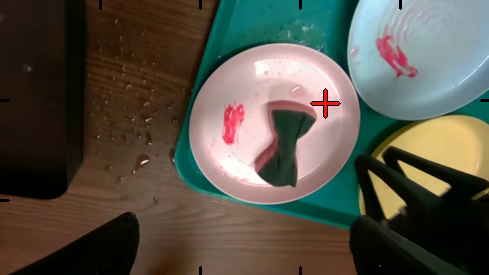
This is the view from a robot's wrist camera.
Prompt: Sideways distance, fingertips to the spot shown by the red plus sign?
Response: 9.0 cm right

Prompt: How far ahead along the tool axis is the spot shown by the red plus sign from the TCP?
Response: 19.8 cm

